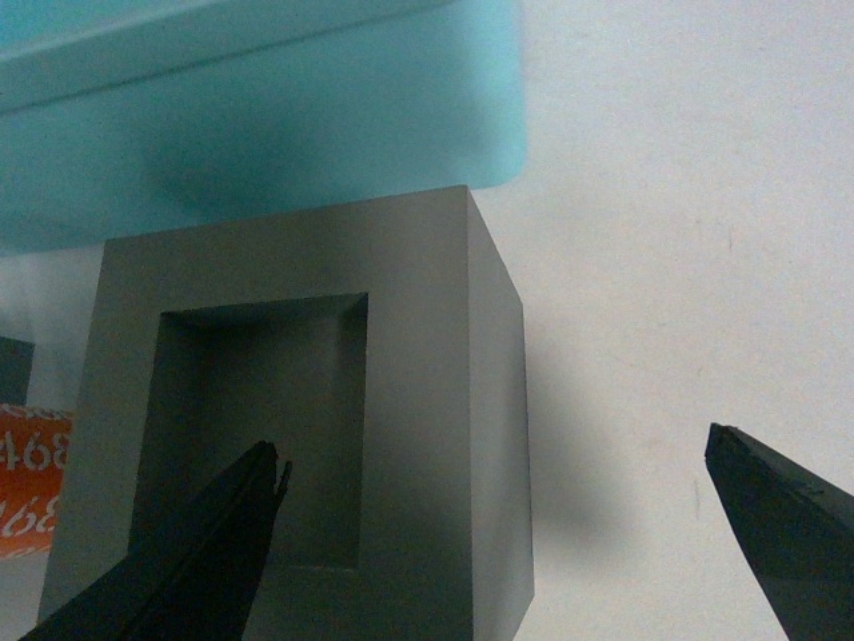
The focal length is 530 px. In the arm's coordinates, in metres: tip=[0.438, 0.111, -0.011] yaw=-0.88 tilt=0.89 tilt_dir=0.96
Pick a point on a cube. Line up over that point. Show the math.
Cube: pixel (402, 335)
Going straight down, the gripper lands at: (469, 446)
Error right in the image ≈ -0.009 m
Error up in the image ≈ 0.019 m
Image right, in the arm's axes = (cos(yaw), sin(yaw)) = (cos(-0.88), sin(-0.88)) = (0.637, -0.771)
Image up, in the arm's axes = (-sin(yaw), cos(yaw)) = (0.771, 0.637)
Move = error right × image right + error up × image up = -0.009 × (0.637, -0.771) + 0.019 × (0.771, 0.637) = (0.009, 0.019) m
New position = tip + move = (0.438, 0.111) + (0.009, 0.019) = (0.447, 0.130) m
Distance to move = √(0.009² + 0.019²) = 0.021 m
Lined up to begin with (within 0.02 m)? 0.021 ≥ 0.02, so no
